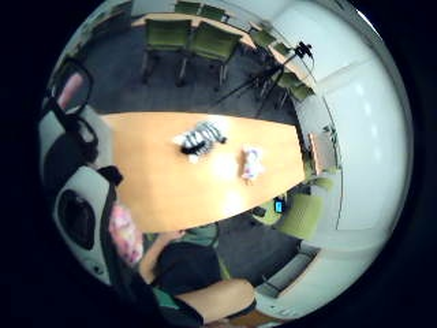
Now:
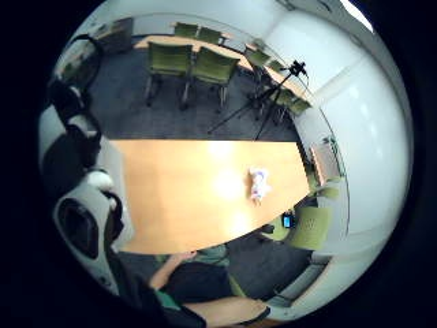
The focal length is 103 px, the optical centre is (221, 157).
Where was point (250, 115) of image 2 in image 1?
[250, 95]
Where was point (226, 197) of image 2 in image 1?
[216, 174]
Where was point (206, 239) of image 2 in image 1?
[195, 218]
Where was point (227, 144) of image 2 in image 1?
[221, 119]
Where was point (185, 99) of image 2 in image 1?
[182, 75]
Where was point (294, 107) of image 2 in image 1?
[296, 92]
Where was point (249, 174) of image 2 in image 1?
[242, 152]
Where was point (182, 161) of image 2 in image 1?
[171, 135]
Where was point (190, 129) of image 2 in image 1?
[186, 106]
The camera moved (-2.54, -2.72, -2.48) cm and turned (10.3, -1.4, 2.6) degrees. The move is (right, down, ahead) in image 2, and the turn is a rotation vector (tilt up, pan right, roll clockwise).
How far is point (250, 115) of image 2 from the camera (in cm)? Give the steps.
Match in image 1: (250, 95)
Lens distortion: too large to triangulate
Depth by eye ≈ 182.5 cm
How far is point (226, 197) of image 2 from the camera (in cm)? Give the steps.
Match in image 1: (216, 174)
Lens distortion: small
With the camera's turn undone = (216, 174) rotated by (-10.3, 1.4, -2.6) degrees = (220, 194)
Parallax in x = 220 - 226 = -6 px, too small to triangulate
Depth by eye ≈ 44.3 cm
